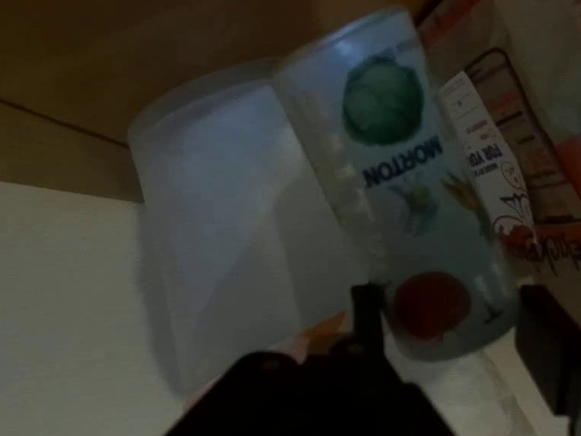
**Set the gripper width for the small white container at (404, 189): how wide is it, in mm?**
39 mm

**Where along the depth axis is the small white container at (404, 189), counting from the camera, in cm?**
14.7 cm

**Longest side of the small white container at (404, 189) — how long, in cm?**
9.2 cm

